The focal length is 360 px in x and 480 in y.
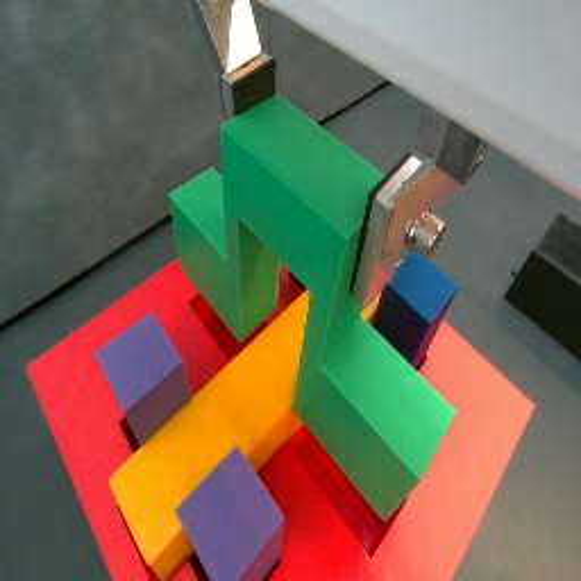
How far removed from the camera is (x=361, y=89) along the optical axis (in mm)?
509

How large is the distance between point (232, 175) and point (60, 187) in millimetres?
244

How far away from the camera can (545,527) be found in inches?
9.45

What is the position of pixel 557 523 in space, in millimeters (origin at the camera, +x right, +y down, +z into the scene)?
(187, 118, 242)

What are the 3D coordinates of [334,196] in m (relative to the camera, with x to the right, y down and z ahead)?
(0.017, -0.025, 0.121)

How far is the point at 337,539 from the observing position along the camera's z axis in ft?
0.594

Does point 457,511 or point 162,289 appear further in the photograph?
point 162,289

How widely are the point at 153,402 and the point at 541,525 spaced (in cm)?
26.1

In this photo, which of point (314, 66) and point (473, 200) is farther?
point (314, 66)

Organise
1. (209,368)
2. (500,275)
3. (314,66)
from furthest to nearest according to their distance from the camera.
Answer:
(314,66), (500,275), (209,368)

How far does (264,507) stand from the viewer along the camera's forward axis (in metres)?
0.135

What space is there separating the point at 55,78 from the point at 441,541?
0.389 m

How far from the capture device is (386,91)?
536 mm

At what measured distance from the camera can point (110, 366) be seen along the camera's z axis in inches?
6.35

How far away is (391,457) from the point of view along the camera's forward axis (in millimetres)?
140

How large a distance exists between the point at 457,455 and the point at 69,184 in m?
0.343

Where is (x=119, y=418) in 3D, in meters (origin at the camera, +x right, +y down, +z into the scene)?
(-0.096, 0.055, 0.206)

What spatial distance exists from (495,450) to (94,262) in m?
0.336

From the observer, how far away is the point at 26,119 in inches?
11.66

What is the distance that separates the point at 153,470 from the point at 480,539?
0.213 meters

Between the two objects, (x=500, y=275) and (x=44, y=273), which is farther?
(x=500, y=275)

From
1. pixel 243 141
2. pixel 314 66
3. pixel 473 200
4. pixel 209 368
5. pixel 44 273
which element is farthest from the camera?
pixel 314 66

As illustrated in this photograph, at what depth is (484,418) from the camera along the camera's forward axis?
0.716ft
